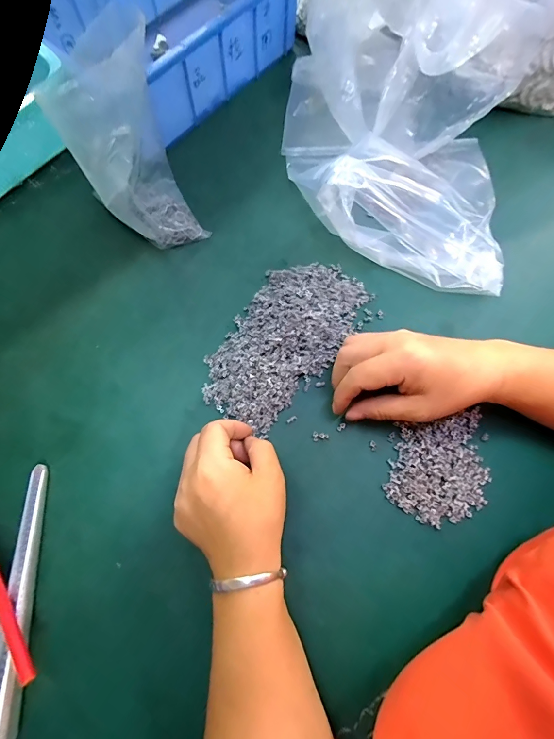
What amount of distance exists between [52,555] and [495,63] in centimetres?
63.5

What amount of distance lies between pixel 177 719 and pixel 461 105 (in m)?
0.577

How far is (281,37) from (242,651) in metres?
0.644

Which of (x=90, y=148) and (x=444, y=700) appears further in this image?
(x=90, y=148)

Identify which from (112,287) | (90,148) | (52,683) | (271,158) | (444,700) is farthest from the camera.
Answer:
(271,158)

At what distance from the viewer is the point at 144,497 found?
0.950 ft

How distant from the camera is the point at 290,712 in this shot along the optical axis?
0.191 metres

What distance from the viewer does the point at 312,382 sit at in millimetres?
323

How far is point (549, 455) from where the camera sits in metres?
0.301

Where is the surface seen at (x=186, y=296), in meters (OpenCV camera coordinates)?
(-0.093, -0.073, 0.356)

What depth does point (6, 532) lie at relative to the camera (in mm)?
269

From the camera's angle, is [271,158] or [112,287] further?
[271,158]

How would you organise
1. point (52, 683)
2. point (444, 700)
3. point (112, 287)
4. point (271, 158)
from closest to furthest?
1. point (444, 700)
2. point (52, 683)
3. point (112, 287)
4. point (271, 158)

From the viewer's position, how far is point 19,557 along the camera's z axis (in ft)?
0.850

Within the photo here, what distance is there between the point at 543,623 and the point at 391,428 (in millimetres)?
153

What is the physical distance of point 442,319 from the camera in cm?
35.4

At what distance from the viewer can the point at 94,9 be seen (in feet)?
1.442

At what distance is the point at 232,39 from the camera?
410mm

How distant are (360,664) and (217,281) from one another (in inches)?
13.75

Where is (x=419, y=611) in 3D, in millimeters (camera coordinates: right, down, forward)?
(110, 188, 266)

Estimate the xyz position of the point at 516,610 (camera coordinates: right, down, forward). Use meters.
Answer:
(0.138, 0.139, 0.199)

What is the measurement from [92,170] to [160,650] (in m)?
0.387

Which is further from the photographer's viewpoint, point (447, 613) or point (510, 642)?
point (447, 613)
